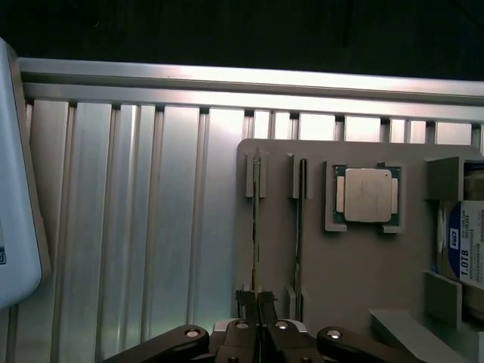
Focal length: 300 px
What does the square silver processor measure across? I'd put it at 1.5 inches.
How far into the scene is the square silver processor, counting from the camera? I'd say 9.3 inches.
